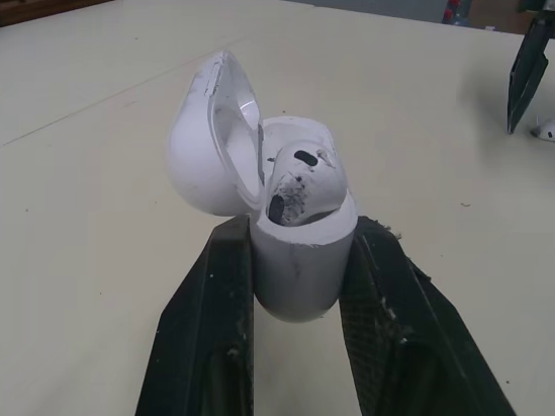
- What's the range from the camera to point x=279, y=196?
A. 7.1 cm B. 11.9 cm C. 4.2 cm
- A
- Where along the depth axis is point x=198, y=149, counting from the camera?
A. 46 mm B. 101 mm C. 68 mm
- C
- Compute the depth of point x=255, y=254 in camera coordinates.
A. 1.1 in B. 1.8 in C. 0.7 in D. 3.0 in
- D
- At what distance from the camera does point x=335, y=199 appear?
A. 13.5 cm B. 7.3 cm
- B
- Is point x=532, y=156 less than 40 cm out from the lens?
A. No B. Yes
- B
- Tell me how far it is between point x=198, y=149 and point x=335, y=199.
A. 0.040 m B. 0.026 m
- B
